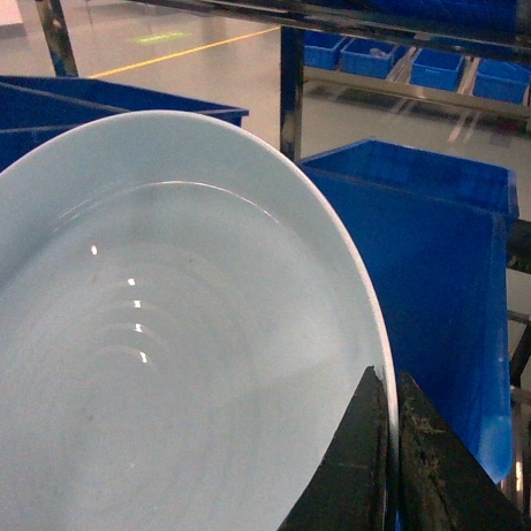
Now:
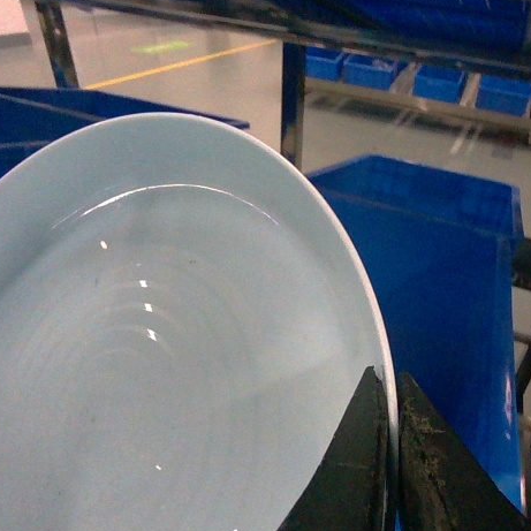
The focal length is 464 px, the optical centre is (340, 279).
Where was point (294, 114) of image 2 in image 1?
[293, 101]
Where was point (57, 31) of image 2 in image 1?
[55, 22]
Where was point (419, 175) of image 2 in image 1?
[417, 160]
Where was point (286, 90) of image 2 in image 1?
[284, 76]
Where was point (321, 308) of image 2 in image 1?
moved
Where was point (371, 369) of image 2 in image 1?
on the gripper
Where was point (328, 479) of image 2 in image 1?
on the gripper
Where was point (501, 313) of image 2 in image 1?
[494, 285]
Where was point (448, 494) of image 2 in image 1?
on the gripper
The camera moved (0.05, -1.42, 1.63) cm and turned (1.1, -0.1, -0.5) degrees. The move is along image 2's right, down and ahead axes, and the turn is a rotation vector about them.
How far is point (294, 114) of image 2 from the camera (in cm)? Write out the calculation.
Match in image 1: (293, 101)
Lens distortion: small
With the camera's turn undone = (293, 101) rotated by (-1.1, 0.1, 0.5) degrees = (296, 111)
Disparity in y = 111 − 114 = -3 px, too small to triangulate
Estimated depth ≈ 102.3 cm
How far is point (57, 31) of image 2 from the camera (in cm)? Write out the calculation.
Match in image 1: (55, 22)
Lens distortion: small
With the camera's turn undone = (55, 22) rotated by (-1.1, 0.1, 0.5) degrees = (61, 31)
Disparity in x = 61 − 57 = 4 px, too small to triangulate
Estimated depth ≈ 115.1 cm
